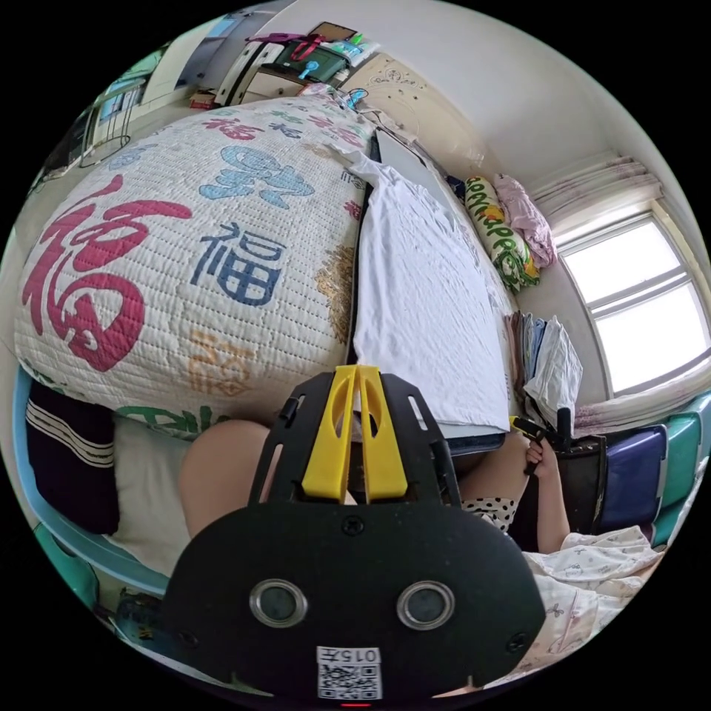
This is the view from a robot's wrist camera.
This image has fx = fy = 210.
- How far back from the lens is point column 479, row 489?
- 41.9 centimetres
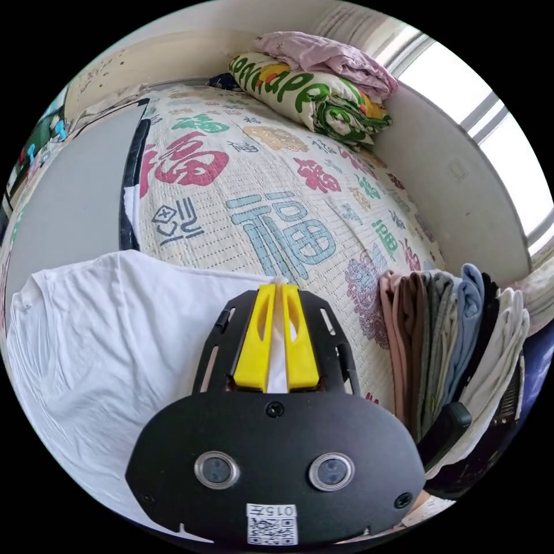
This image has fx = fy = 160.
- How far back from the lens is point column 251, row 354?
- 7.1 centimetres
